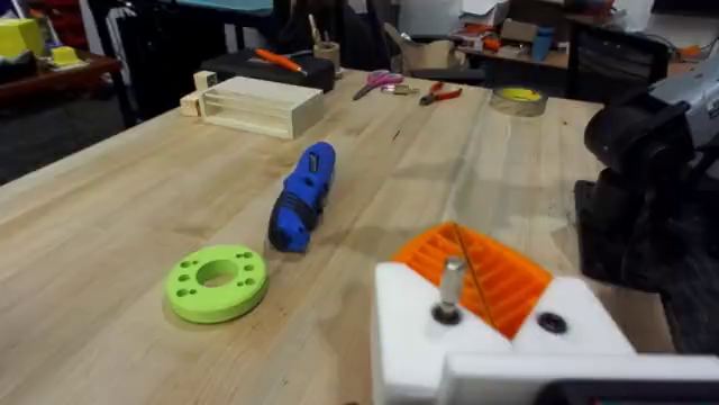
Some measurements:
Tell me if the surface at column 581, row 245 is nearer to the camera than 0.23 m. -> No.
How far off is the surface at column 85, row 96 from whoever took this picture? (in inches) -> It's about 126.9 in away.
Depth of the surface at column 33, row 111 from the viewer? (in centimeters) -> Somewhere near 292.9 cm.
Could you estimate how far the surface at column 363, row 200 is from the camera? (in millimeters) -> About 522 mm from the camera.
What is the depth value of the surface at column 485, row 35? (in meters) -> Its depth is about 2.034 m.
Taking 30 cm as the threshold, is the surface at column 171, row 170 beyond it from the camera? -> Yes.
